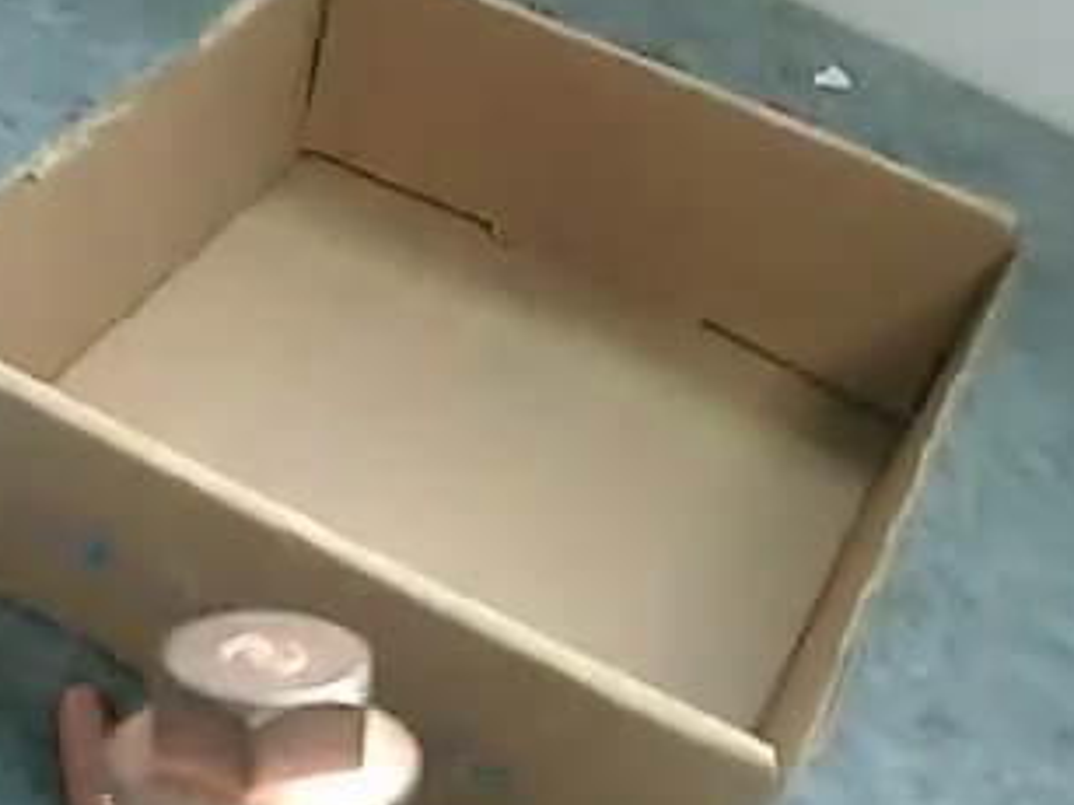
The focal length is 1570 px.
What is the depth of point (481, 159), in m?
0.343
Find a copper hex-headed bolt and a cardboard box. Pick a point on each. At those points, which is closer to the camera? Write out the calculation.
Copper hex-headed bolt: pixel (260, 747), depth ≈ 10.2 cm
Cardboard box: pixel (432, 320), depth ≈ 33.5 cm
Compare the depths: 10.2 < 33.5
Closer: copper hex-headed bolt
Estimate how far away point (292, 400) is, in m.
0.313
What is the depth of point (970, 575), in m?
0.311
